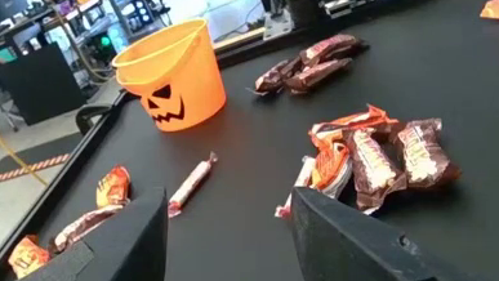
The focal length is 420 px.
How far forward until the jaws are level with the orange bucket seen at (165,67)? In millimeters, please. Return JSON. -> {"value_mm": 434}
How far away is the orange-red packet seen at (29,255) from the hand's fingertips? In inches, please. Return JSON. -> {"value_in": 14.8}
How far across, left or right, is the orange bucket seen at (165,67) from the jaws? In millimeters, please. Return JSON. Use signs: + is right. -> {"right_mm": -51}
